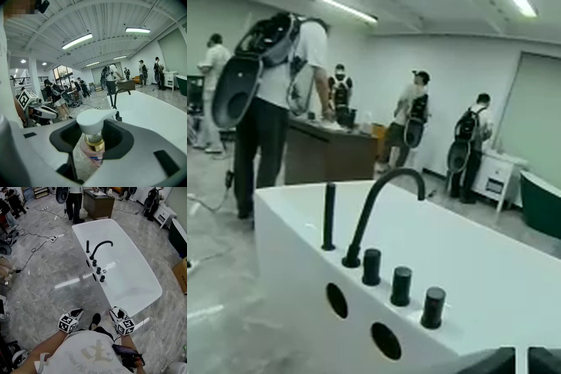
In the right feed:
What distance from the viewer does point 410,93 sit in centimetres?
401.6

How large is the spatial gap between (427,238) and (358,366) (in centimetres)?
50.2

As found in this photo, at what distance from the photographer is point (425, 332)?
49.7cm

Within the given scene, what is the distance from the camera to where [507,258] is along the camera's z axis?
2.763 ft

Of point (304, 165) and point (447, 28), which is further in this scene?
point (447, 28)

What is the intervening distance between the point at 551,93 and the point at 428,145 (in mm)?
2454

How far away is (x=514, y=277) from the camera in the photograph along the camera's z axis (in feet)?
2.352

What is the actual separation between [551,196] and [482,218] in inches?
37.31

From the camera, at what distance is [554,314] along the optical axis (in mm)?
521

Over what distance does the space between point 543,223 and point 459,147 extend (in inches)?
62.41

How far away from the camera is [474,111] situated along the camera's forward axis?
3320 mm

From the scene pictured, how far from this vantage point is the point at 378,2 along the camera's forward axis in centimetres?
445.7

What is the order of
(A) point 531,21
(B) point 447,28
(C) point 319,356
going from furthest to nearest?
(B) point 447,28 → (A) point 531,21 → (C) point 319,356

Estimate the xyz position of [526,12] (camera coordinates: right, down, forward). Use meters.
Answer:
(1.495, -2.167, 2.412)

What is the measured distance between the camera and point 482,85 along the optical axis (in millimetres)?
4117

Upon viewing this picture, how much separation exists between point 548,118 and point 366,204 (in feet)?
12.475

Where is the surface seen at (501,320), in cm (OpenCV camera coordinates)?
(28.1, 33.3, 51.8)

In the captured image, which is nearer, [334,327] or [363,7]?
[334,327]

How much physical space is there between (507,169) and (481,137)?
0.598m

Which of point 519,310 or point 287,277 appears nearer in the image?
point 519,310

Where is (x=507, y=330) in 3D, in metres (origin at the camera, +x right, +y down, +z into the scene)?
(0.281, 0.343, 0.482)

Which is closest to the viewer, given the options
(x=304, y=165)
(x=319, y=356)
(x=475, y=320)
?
(x=475, y=320)

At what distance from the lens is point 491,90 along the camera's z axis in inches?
156.81
